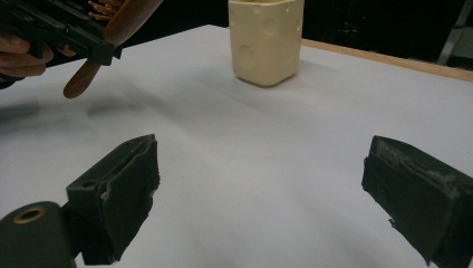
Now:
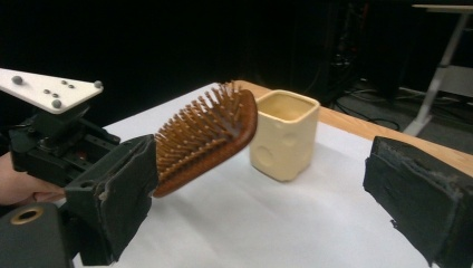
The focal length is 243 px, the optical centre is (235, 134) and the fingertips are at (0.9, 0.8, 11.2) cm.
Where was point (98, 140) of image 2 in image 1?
[57, 1]
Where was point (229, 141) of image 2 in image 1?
out of view
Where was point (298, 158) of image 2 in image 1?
[281, 56]
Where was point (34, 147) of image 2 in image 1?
out of view
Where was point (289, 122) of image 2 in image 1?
[268, 4]
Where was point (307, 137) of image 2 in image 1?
[290, 31]
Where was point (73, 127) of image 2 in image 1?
out of view
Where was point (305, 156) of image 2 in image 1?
[289, 59]
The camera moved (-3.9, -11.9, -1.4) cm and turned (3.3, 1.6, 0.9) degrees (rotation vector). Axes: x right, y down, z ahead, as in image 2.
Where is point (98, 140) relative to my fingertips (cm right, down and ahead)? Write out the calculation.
Match in image 1: (57, 1)
Lens distortion: small
With the camera's turn undone = (57, 1) rotated by (-3.3, -1.6, -0.9) degrees = (50, 19)
Shift in y = 19 - 140 = -121 px
Pixels from centre = 19 - 134 = -115 px
Depth = (focal length * move down - pixels from centre * move ahead) / shift = (243 * (-11.9) - (-115) * (-1.4)) / (-121) = (-2891.7 - 161) / (-121) = -3052.7 / (-121) = 25.2 cm
Right of the camera = (x - centre x) * depth / focal length = (98 - 235) * 25.2 / 243 = -14.2 cm
Down from the camera = (y - centre y) * depth / focal length = (140 - 134) * 25.2 / 243 = 0.6 cm
From the fingertips = (right, down, depth) - fingertips = (-14.2, 0.6, 25.2) - (0.9, 0.8, 11.2) = (-15.1, -0.2, 14.0) cm
Between the fingers? no
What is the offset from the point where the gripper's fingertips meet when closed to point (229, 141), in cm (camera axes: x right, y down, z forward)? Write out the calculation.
Match in image 1: out of view, so can't triangulate
Depth by eye ≈ 18.8 cm
Right of the camera = (x - centre x) * depth / focal length = (229 - 235) * 18.8 / 243 = -0.5 cm
Down from the camera = (y - centre y) * depth / focal length = (141 - 134) * 18.8 / 243 = 0.5 cm
From the fingertips = (right, down, depth) - fingertips = (-0.5, 0.5, 18.8) - (0.9, 0.8, 11.2) = (-1.4, -0.3, 7.6) cm
Between the fingers? no
